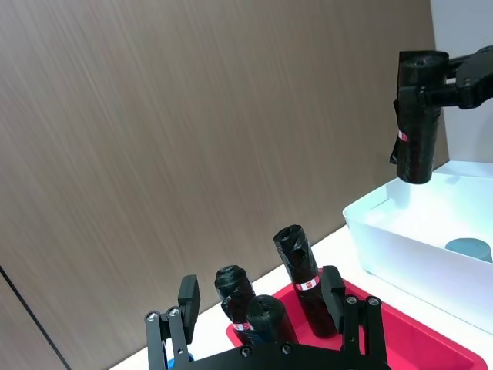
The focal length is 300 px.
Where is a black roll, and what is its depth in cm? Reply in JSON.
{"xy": [291, 242], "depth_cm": 39.5}
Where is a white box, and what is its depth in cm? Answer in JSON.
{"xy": [403, 223], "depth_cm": 58.3}
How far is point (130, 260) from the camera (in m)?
0.504
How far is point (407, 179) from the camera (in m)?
0.403
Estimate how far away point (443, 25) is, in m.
0.710
